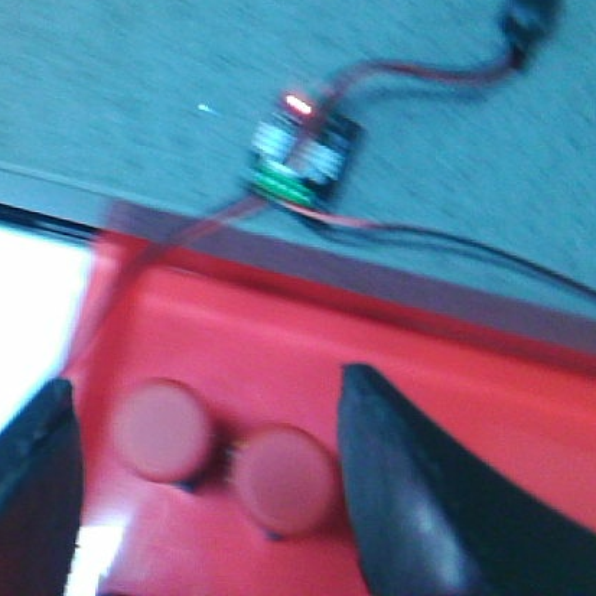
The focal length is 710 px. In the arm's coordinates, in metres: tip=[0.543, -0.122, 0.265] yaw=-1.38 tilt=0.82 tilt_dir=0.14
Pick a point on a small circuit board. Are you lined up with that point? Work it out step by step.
Small circuit board: at (305, 159)
Going straight down, the gripper lands at: (190, 533)
Gap right in the picture: about 0.042 m
Gap up in the picture: about 0.123 m
Picture right, in the arm's axes = (cos(yaw), sin(yaw)) = (cos(-1.38), sin(-1.38)) = (0.190, -0.982)
Picture up, in the arm's axes = (-sin(yaw), cos(yaw)) = (0.982, 0.190)
Move = gap right * picture right + gap up * picture up = 0.042 * (0.190, -0.982) + 0.123 * (0.982, 0.190) = (0.129, -0.018) m
New position = tip + move = (0.543, -0.122) + (0.129, -0.018) = (0.672, -0.140) m
Distance to move = sqrt(0.129^2 + (-0.018)^2) = 0.130 m
Lined up (within 0.02 m)? 0.130 >= 0.02, so no
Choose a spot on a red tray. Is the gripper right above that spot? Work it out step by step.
Red tray: at (495, 437)
Going straight down, the gripper lands at: (190, 533)
Gap right in the picture: about 0.144 m
Gap up in the picture: about 0.039 m
Picture right, in the arm's axes = (cos(yaw), sin(yaw)) = (cos(-1.38), sin(-1.38)) = (0.190, -0.982)
Picture up, in the arm's axes = (-sin(yaw), cos(yaw)) = (0.982, 0.190)
Move = gap right * picture right + gap up * picture up = 0.144 * (0.190, -0.982) + 0.039 * (0.982, 0.190) = (0.066, -0.134) m
New position = tip + move = (0.543, -0.122) + (0.066, -0.134) = (0.609, -0.256) m
Distance to move = sqrt(0.066^2 + (-0.134)^2) = 0.149 m
Lined up (within 0.02 m)? 0.149 >= 0.02, so no
